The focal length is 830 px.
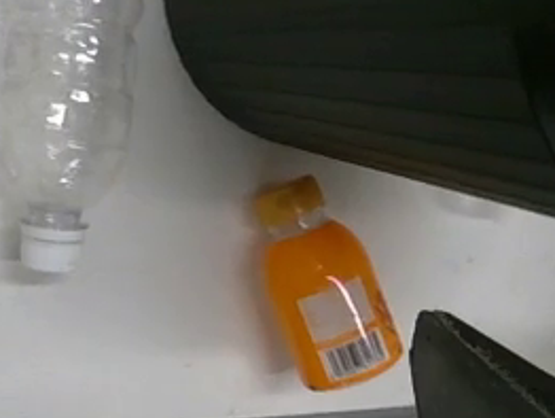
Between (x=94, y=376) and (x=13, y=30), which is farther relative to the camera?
(x=94, y=376)

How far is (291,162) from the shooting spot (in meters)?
0.51

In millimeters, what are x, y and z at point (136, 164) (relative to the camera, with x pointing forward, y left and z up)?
(452, 77, 24)

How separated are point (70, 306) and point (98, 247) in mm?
35

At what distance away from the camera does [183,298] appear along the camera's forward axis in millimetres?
481

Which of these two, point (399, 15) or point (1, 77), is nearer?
point (399, 15)

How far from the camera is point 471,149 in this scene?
285mm

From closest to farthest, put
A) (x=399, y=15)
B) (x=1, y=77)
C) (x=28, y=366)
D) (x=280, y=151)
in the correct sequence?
(x=399, y=15)
(x=1, y=77)
(x=28, y=366)
(x=280, y=151)

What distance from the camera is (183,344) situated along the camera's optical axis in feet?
1.59

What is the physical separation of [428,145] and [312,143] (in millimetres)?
107

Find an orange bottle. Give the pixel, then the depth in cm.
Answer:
[325, 306], 46.3 cm

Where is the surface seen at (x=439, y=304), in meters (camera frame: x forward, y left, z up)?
(0.596, -0.113, -0.067)

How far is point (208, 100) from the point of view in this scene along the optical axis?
0.47m

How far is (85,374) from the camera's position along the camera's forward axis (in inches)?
17.86

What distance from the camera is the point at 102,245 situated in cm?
44.8

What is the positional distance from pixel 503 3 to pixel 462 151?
70 mm

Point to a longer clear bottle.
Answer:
(70,56)

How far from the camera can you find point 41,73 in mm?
376

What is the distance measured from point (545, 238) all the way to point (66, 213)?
397 millimetres
